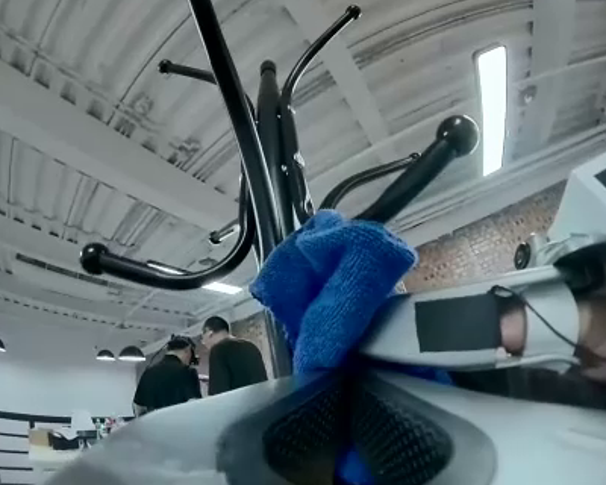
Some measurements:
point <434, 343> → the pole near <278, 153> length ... 0.6 ft
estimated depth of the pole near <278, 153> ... 0.6 ft
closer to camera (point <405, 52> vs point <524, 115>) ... Point <405, 52>
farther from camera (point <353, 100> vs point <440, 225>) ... Point <440, 225>
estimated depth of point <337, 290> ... 0.3 ft
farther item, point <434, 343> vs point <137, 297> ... Point <137, 297>
